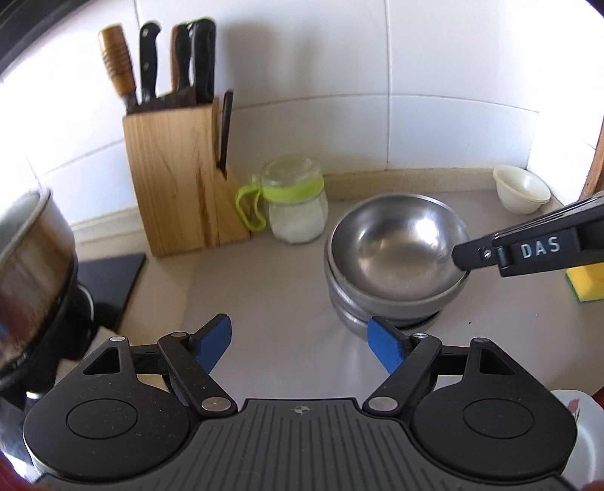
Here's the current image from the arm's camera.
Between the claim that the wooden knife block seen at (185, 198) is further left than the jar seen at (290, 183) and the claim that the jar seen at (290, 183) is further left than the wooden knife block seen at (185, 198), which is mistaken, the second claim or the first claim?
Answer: the second claim
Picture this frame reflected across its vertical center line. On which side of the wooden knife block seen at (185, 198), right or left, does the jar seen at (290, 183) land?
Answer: left
